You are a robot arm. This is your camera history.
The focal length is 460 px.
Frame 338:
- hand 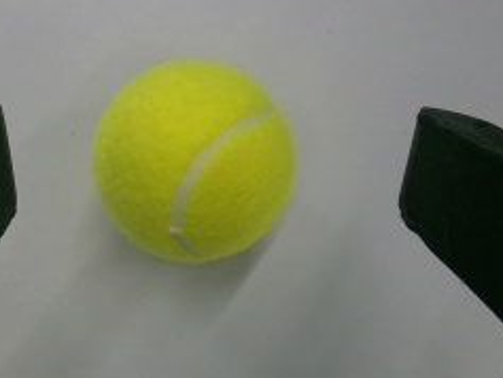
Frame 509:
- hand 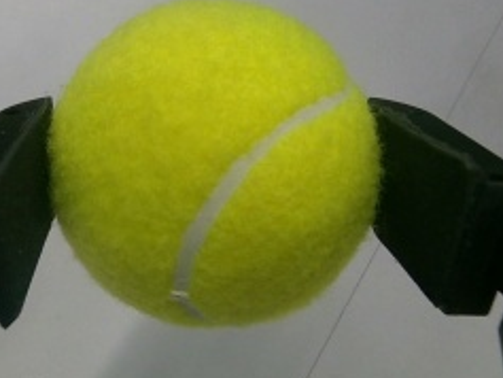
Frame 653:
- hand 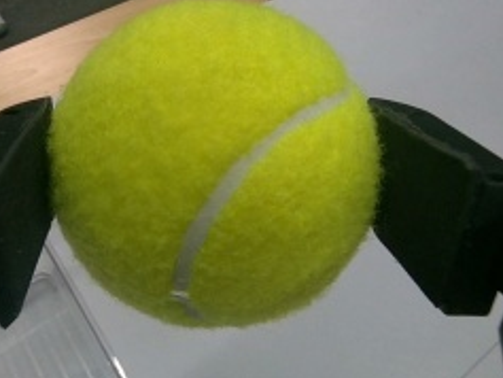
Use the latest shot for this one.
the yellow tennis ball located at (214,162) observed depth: 2.5 in
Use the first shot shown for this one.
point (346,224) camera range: 7.8 in
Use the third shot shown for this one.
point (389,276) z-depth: 11.1 in
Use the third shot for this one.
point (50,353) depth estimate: 8.9 in
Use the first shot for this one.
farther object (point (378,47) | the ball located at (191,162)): point (378,47)
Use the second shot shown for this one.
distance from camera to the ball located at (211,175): 2.5 in
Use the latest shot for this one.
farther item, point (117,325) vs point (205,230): point (117,325)
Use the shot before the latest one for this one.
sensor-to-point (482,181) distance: 2.9 in
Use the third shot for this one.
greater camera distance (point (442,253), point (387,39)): point (387,39)
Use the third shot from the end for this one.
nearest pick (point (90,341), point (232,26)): point (90,341)
